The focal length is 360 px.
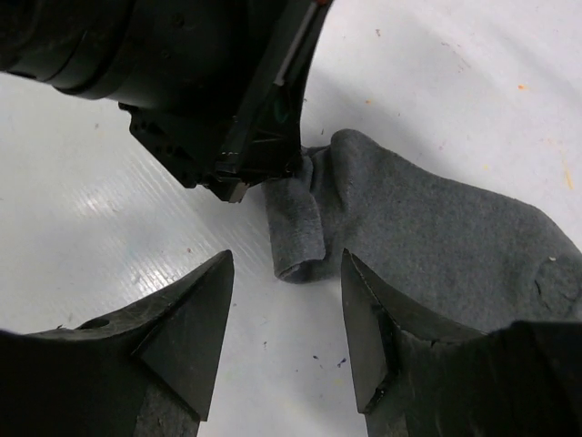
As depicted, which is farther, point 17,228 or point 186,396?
point 17,228

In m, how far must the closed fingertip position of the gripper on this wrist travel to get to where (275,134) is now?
0.066

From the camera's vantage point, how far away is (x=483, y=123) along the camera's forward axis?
244mm

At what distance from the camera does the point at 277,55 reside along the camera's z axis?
0.116m

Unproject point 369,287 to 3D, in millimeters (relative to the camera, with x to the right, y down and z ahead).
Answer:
(20, 20, 102)

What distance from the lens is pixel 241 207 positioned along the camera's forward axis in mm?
231

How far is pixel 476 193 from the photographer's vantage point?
0.229 meters

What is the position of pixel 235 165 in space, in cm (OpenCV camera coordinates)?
(-2.3, -1.9, 13.2)

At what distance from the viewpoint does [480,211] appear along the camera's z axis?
0.225 meters

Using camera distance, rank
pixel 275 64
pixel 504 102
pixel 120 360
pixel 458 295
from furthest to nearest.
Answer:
pixel 504 102, pixel 458 295, pixel 275 64, pixel 120 360

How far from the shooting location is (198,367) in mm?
99

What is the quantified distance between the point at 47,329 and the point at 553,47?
38.9 centimetres

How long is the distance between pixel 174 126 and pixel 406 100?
0.172m

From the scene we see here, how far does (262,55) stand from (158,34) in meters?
0.032

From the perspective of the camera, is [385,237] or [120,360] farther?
[385,237]

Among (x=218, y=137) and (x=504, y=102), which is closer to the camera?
(x=218, y=137)

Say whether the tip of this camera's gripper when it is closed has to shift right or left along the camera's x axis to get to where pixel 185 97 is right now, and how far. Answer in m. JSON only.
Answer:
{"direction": "left", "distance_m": 0.032}

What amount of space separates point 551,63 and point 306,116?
0.594ft

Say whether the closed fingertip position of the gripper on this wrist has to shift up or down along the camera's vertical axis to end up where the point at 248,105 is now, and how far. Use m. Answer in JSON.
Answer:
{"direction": "up", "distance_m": 0.056}

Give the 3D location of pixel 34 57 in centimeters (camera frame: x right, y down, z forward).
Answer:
(-6.1, -3.7, 8.2)

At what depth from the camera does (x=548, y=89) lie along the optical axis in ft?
0.818

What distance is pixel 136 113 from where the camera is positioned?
15.6cm

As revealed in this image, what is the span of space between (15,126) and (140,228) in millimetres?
115

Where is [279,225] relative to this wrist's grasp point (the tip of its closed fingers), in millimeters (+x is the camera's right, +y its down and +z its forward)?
(-5, -13, 56)

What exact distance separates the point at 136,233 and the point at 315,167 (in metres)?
0.121

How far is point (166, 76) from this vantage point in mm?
105

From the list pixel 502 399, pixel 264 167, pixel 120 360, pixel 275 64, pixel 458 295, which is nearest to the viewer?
pixel 502 399
